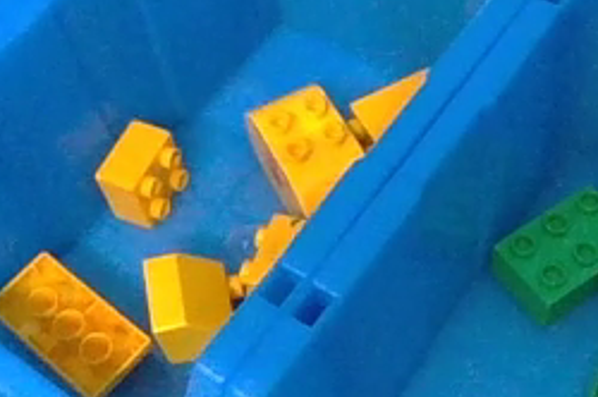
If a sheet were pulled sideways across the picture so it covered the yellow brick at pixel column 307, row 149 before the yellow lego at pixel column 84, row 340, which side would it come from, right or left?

right

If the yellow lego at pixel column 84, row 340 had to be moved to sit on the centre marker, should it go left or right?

right

